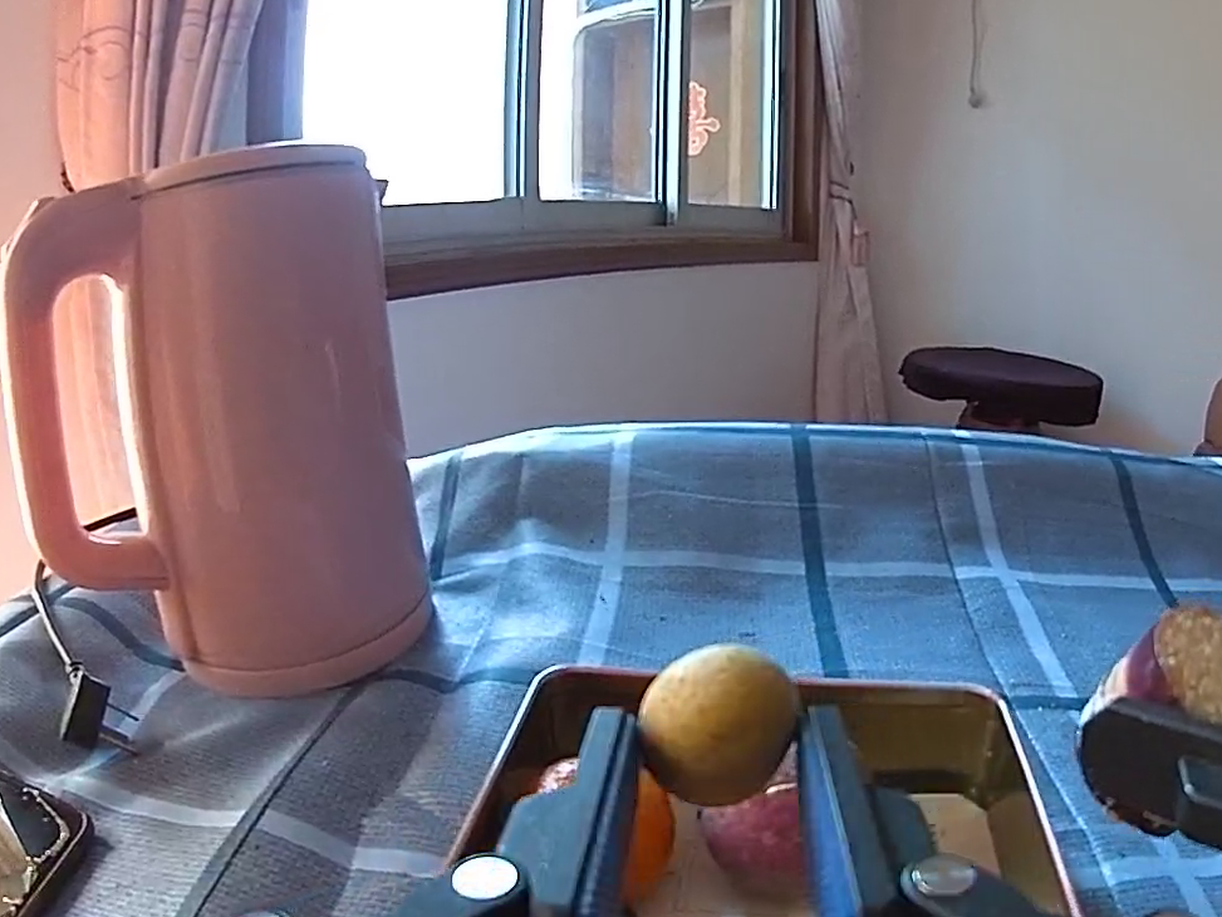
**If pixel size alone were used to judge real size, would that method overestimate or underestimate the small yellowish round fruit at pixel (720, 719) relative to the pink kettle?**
overestimate

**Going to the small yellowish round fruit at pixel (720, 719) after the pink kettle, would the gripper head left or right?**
right

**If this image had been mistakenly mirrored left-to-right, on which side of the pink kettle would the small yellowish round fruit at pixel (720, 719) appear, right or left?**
left

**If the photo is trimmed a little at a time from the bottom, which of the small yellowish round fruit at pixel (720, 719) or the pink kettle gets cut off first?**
the small yellowish round fruit

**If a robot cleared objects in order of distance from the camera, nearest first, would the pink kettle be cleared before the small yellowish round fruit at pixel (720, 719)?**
no

